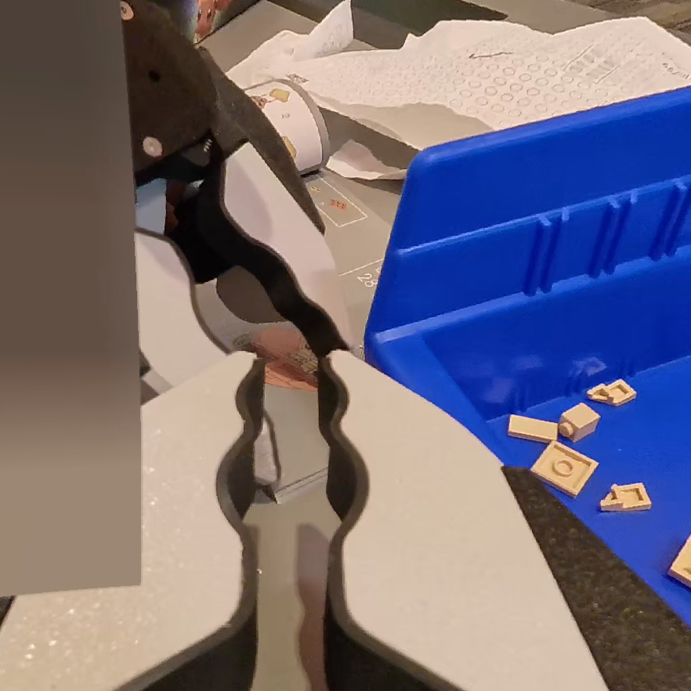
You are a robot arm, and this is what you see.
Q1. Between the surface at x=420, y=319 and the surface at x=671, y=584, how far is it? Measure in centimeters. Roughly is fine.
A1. 10

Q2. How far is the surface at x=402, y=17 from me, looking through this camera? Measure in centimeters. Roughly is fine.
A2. 59

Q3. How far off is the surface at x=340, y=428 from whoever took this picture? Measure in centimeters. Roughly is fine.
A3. 10

